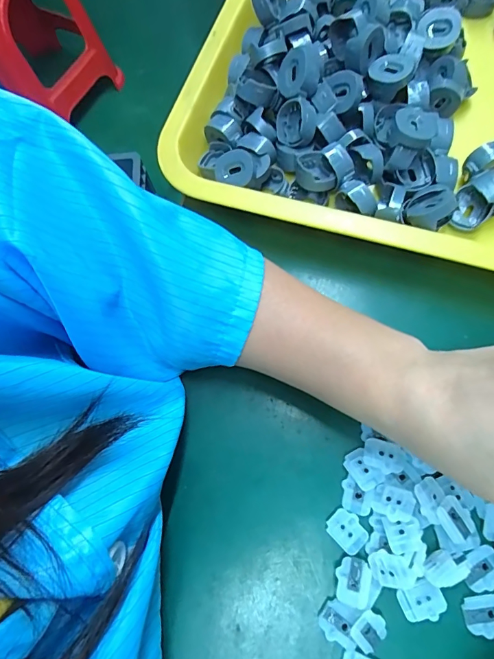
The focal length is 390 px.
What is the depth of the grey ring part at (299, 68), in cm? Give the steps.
Endpoints: (305, 44), (305, 97)
True span ≈ 3.5 cm
Span in the image = 97 - 44 = 53 px
Distance = focal length * true span / span in the image = 390 * 3.5 / 53 = 25.8 cm
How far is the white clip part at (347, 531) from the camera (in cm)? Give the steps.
Endpoints: (332, 514), (363, 547)
True span ≈ 2.5 cm
Span in the image = sqrt((363 - 332)^2 + (547 - 514)^2) = 45 px
Distance = focal length * true span / span in the image = 390 * 2.5 / 45 = 21.7 cm
